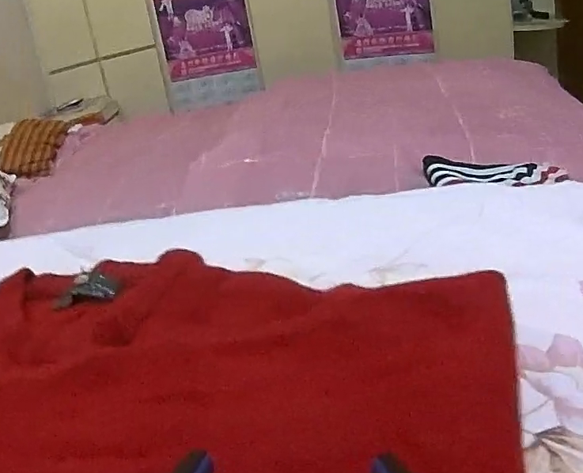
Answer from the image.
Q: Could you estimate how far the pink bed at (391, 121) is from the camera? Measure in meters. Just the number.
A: 1.31
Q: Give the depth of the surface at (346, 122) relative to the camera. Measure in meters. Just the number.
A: 1.35
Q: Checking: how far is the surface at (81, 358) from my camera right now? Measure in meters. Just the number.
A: 0.24
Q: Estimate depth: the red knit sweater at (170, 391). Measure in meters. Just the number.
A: 0.22
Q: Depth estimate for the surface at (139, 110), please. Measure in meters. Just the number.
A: 2.59
